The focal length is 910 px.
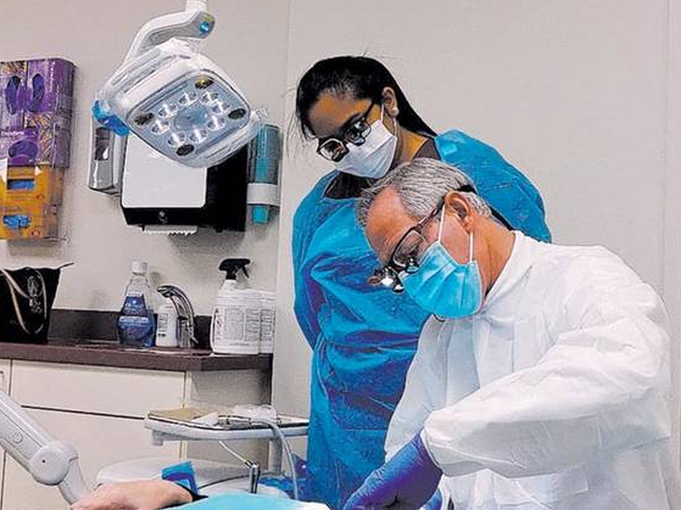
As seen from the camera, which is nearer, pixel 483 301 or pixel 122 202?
pixel 483 301

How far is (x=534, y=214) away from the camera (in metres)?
2.12

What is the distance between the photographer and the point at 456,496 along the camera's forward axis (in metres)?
1.54

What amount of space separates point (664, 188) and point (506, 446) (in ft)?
3.86

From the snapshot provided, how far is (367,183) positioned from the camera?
7.11 ft

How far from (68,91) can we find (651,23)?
1.92 meters

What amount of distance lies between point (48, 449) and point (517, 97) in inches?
56.7

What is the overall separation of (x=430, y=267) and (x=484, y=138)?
36.0 inches

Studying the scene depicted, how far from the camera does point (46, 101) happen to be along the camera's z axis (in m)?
3.10

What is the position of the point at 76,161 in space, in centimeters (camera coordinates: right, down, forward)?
(-90, -32, 315)

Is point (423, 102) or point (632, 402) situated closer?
point (632, 402)

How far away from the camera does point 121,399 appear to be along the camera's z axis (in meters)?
2.43

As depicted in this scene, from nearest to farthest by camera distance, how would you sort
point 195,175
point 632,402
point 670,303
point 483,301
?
point 632,402, point 483,301, point 670,303, point 195,175

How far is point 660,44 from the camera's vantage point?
220cm

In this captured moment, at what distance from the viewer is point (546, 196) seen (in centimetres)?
228

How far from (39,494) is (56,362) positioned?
366 millimetres

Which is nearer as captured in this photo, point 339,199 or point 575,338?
point 575,338

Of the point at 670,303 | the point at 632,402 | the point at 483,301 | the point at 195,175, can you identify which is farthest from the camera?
the point at 195,175

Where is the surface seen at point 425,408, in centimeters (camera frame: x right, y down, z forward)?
(16, 29, 168)

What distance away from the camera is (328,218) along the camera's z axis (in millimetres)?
2292

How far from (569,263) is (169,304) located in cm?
154

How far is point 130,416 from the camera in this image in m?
2.42

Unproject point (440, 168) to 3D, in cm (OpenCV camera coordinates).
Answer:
(18, -15, 162)
